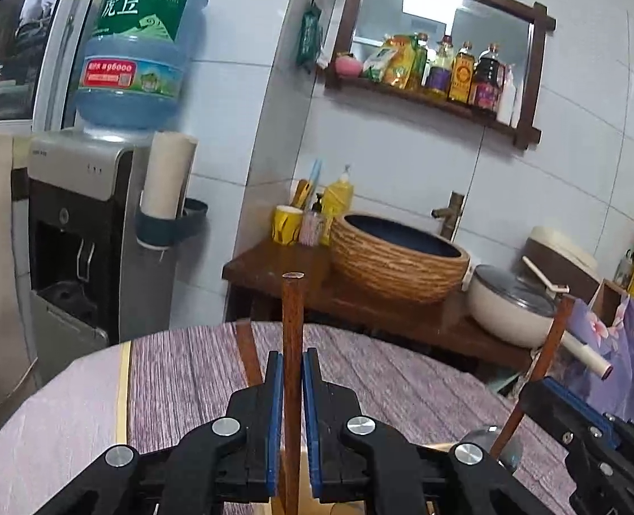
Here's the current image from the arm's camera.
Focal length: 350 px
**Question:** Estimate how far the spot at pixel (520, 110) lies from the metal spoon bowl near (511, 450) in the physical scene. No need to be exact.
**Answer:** ~110 centimeters

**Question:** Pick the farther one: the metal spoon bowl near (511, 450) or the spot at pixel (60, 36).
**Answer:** the spot at pixel (60, 36)

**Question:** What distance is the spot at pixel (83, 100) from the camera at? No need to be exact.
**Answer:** ~56 centimeters

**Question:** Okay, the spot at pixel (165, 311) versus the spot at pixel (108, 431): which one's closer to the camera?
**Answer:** the spot at pixel (108, 431)

